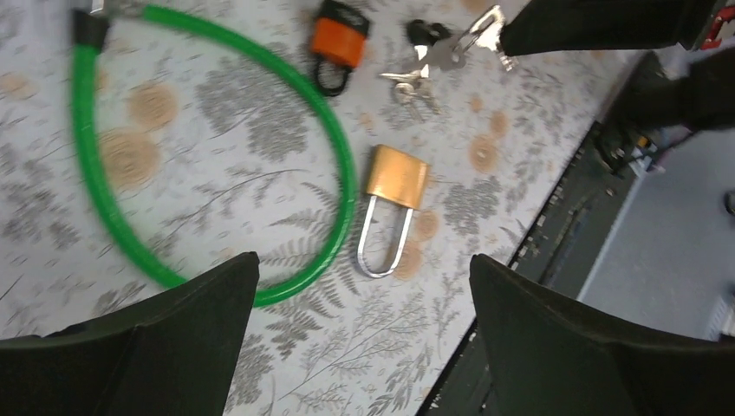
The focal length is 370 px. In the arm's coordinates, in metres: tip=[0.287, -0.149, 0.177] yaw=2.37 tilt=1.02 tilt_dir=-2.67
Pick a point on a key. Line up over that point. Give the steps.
Key: at (404, 88)
Spot straight below the gripper: (268, 248)
Error right in the image ≈ 0.122 m
Error up in the image ≈ 0.148 m
Image right, in the arm's axes = (cos(yaw), sin(yaw)) = (cos(2.37), sin(2.37)) = (-0.717, 0.697)
Image up, in the arm's axes = (-sin(yaw), cos(yaw)) = (-0.697, -0.717)
Move = error right × image right + error up × image up = 0.122 × (-0.717, 0.697) + 0.148 × (-0.697, -0.717) = (-0.191, -0.021) m
Target = tip + move = (0.287, -0.149) + (-0.191, -0.021) = (0.096, -0.170) m
Distance to move = √((-0.191)² + (-0.021)²) = 0.192 m
Already lined up (within 0.02 m)? 0.192 ≥ 0.02, so no
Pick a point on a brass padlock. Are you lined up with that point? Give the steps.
Brass padlock: at (396, 184)
Spot straight below the gripper: (268, 248)
Error right in the image ≈ 0.107 m
Error up in the image ≈ 0.055 m
Image right, in the arm's axes = (cos(yaw), sin(yaw)) = (cos(2.37), sin(2.37)) = (-0.717, 0.697)
Image up, in the arm's axes = (-sin(yaw), cos(yaw)) = (-0.697, -0.717)
Move = error right × image right + error up × image up = 0.107 × (-0.717, 0.697) + 0.055 × (-0.697, -0.717) = (-0.115, 0.035) m
Target = tip + move = (0.287, -0.149) + (-0.115, 0.035) = (0.172, -0.114) m
Distance to move = √((-0.115)² + 0.035²) = 0.120 m
Lined up (within 0.02 m)? 0.120 ≥ 0.02, so no
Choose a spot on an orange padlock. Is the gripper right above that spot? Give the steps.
Orange padlock: at (343, 25)
Spot straight below the gripper: (268, 248)
Error right in the image ≈ 0.048 m
Error up in the image ≈ 0.178 m
Image right, in the arm's axes = (cos(yaw), sin(yaw)) = (cos(2.37), sin(2.37)) = (-0.717, 0.697)
Image up, in the arm's axes = (-sin(yaw), cos(yaw)) = (-0.697, -0.717)
Move = error right × image right + error up × image up = 0.048 × (-0.717, 0.697) + 0.178 × (-0.697, -0.717) = (-0.158, -0.094) m
Target = tip + move = (0.287, -0.149) + (-0.158, -0.094) = (0.129, -0.243) m
Distance to move = √((-0.158)² + (-0.094)²) = 0.184 m
Lined up (within 0.02 m)? 0.184 ≥ 0.02, so no
